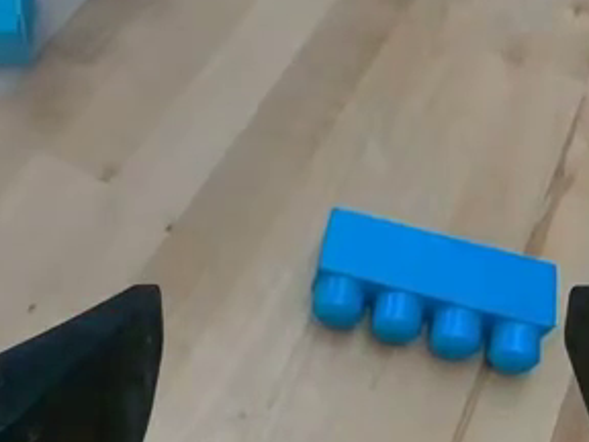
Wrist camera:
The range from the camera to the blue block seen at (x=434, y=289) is 14 in.
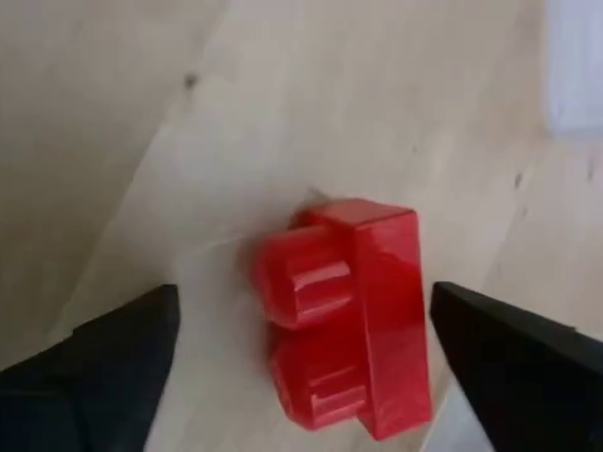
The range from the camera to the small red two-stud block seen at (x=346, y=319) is 4 in.
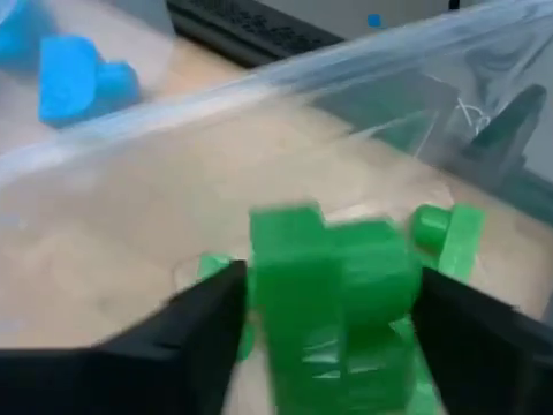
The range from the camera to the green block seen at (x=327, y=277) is 3 in.
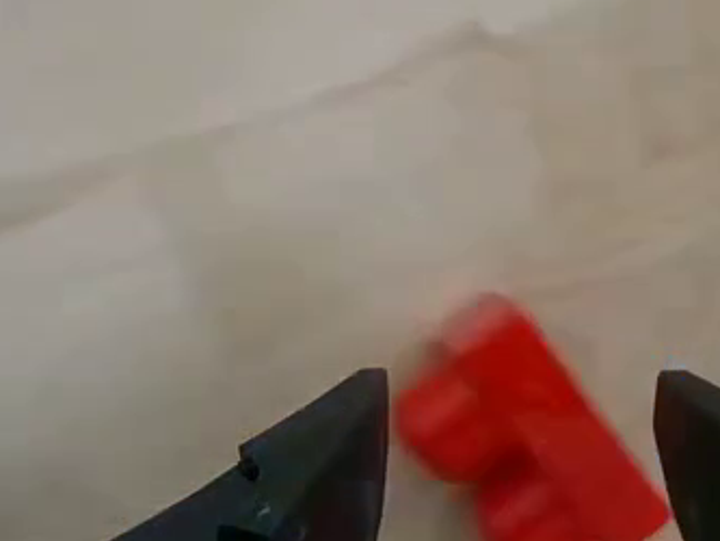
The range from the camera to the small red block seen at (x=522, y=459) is 7 in.
